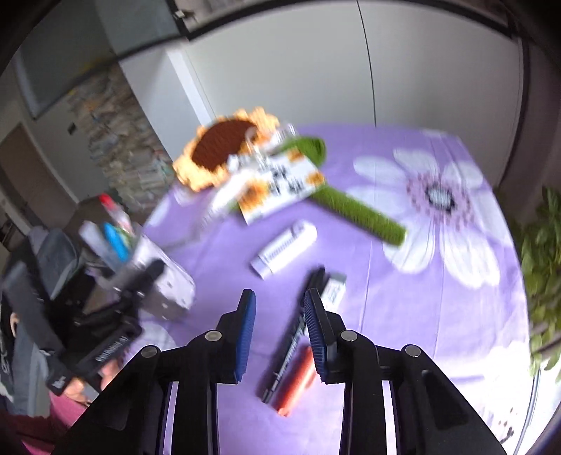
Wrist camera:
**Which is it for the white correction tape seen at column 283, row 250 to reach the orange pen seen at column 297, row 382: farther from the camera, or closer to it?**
Closer.

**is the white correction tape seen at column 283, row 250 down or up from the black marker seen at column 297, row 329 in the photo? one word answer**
Up.

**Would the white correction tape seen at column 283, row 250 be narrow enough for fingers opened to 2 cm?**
Nope.

